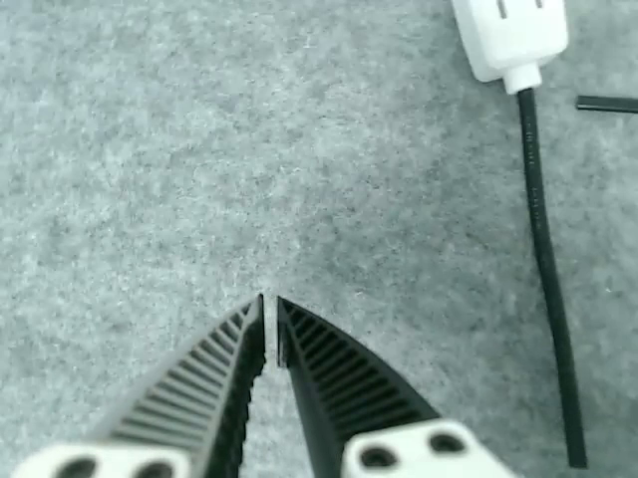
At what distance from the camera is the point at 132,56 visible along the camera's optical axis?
0.158m

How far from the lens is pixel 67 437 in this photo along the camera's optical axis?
0.549 ft

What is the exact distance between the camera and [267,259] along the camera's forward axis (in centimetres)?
16.0

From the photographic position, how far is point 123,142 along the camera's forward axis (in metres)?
0.160

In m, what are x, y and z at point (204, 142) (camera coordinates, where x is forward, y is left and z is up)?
(0.158, 0.037, 0.032)

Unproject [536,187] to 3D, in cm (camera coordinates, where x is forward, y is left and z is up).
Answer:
(15.1, -7.5, 1.6)

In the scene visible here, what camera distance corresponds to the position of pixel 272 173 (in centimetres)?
15.7

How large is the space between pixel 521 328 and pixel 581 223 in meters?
0.040

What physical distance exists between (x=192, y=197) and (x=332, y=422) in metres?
0.101

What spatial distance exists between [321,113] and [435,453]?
0.373 ft

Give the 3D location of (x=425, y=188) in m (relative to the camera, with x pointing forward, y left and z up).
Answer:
(0.154, -0.039, 0.016)

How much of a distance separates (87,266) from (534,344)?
0.159 metres

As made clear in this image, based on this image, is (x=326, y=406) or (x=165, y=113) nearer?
(x=326, y=406)

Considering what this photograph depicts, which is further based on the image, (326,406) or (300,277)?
(300,277)

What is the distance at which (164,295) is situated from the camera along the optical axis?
0.533ft

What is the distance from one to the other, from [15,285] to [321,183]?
0.117 m

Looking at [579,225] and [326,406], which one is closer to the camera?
[326,406]

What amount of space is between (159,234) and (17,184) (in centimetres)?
5.5

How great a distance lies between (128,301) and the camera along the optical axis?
0.163m

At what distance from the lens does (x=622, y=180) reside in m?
0.151

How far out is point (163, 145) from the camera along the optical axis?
0.159m
